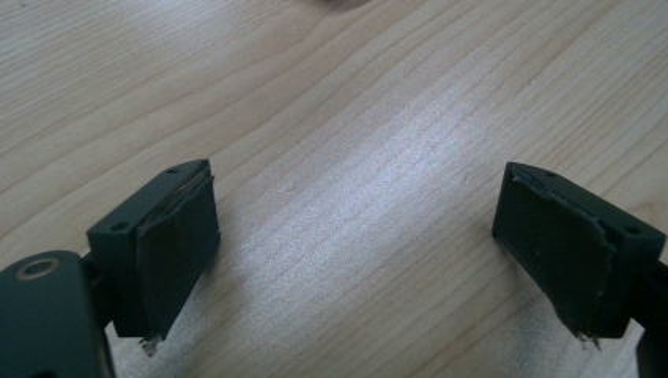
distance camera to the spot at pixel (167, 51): 13.0 cm.
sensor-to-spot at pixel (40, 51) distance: 12.8 cm.
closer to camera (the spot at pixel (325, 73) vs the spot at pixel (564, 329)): The spot at pixel (564, 329).
